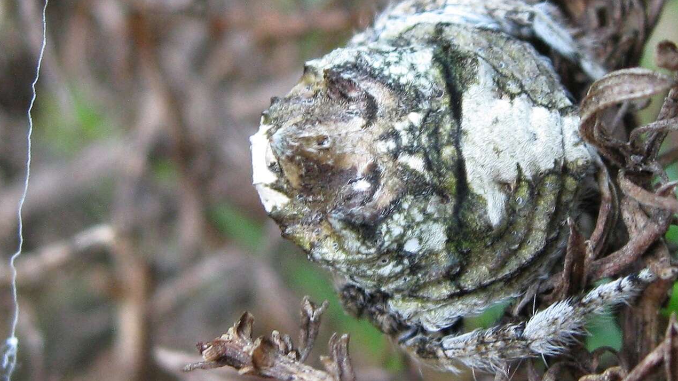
How much distance separates the camera from the spider?
a. 4 centimeters
b. 6 centimeters
Answer: b
